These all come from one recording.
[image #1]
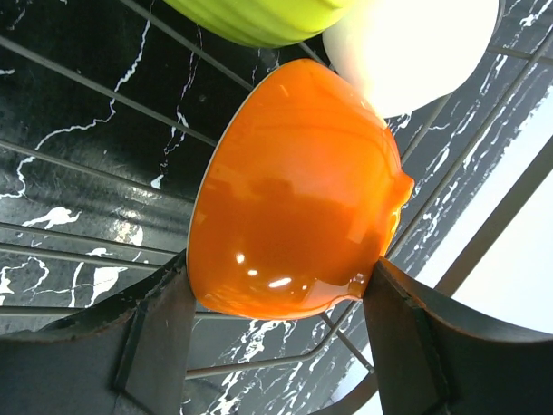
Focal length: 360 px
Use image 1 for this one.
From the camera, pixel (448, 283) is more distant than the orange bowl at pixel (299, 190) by 8 cm.
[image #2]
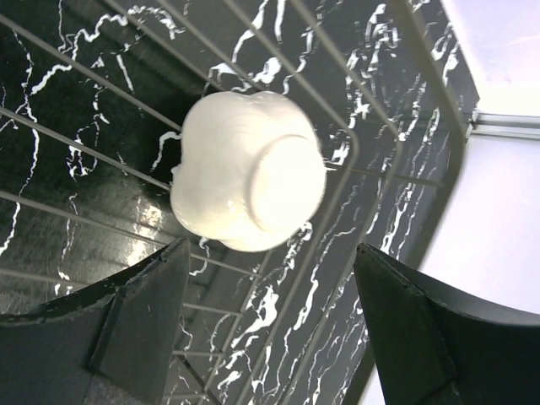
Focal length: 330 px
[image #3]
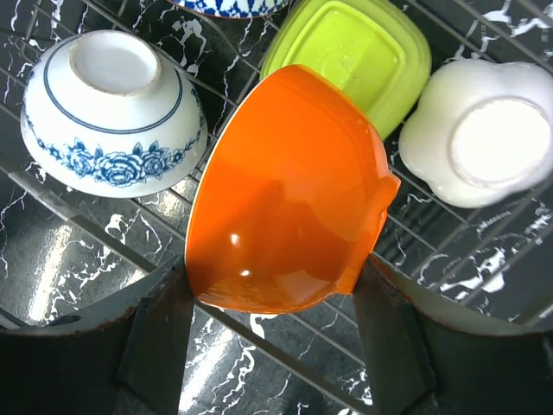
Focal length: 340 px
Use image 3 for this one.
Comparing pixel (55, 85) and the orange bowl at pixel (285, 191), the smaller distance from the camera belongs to the orange bowl at pixel (285, 191).
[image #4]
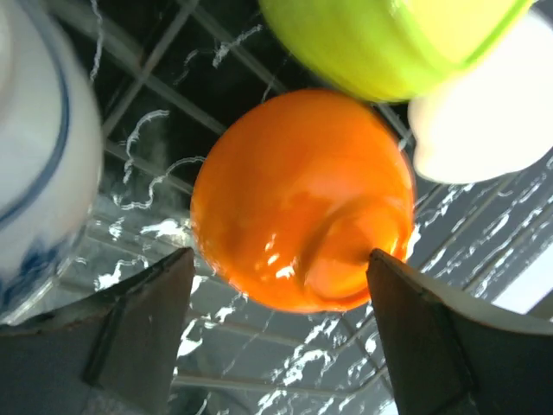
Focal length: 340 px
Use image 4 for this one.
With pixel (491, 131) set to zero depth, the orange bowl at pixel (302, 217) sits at -3 cm.
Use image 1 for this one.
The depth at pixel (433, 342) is 7 cm.
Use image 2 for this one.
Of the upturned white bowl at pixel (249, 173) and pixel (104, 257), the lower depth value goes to the upturned white bowl at pixel (249, 173).
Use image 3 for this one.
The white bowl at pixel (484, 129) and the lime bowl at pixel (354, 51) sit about 9 cm from each other.
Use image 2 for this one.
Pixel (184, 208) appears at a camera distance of 17 cm.
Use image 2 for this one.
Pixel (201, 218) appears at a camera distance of 17 cm.
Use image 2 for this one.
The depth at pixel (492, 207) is 50 cm.
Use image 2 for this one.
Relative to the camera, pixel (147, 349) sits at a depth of 10 cm.
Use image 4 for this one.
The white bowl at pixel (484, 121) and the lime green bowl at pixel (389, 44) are 8 cm apart.
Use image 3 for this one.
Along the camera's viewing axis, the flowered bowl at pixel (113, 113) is 19 cm out.
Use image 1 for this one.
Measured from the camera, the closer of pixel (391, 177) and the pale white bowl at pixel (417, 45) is pixel (391, 177).
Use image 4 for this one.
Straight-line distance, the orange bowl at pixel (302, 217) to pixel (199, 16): 9 cm.
